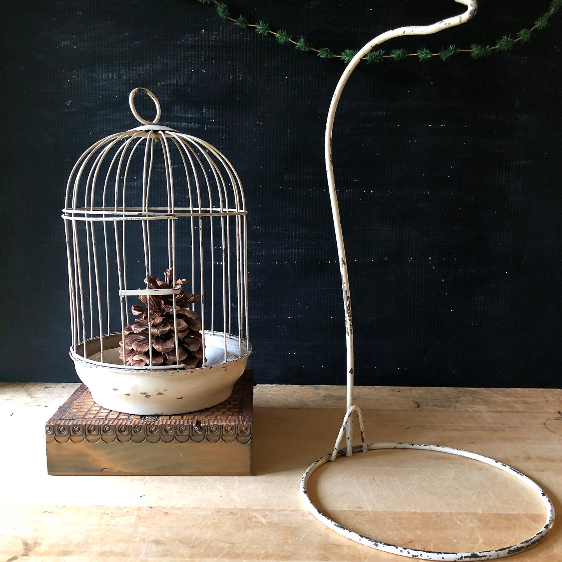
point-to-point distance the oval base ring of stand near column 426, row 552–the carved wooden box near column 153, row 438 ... 10 inches.
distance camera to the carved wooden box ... 30 inches.
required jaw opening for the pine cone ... 3 inches.
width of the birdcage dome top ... 7 inches.
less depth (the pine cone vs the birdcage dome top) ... The pine cone.
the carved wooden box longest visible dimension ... 7 inches.
